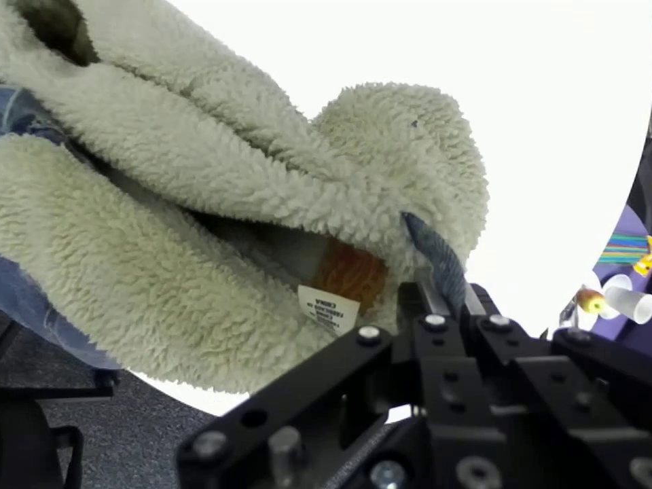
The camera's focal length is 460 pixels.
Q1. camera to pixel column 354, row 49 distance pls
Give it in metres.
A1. 0.691

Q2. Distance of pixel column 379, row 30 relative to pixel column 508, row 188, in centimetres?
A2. 37.8

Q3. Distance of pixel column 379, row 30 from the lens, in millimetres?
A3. 696

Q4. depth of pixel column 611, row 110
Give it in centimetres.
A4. 89.7

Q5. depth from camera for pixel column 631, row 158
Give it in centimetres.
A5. 95.4

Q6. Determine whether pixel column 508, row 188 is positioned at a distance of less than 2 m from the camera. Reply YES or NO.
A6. YES

